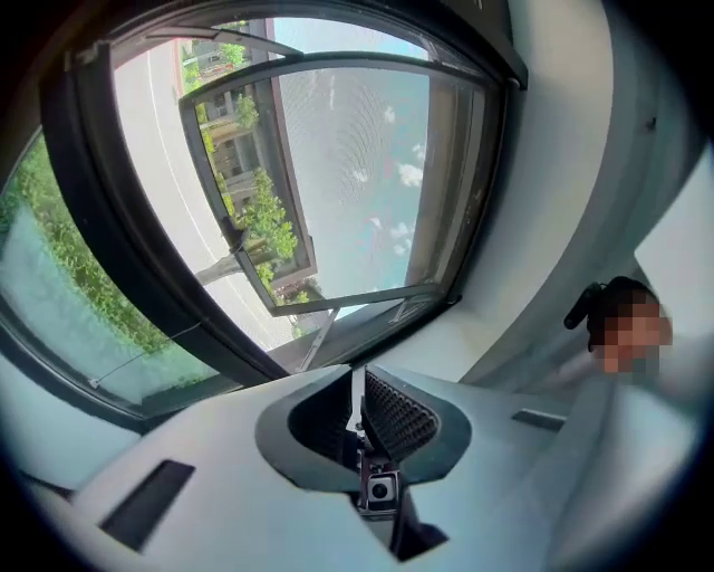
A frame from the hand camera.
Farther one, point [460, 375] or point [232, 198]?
Point [460, 375].
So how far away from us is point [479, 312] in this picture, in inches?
26.1 inches.
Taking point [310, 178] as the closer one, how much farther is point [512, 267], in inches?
3.8 inches.
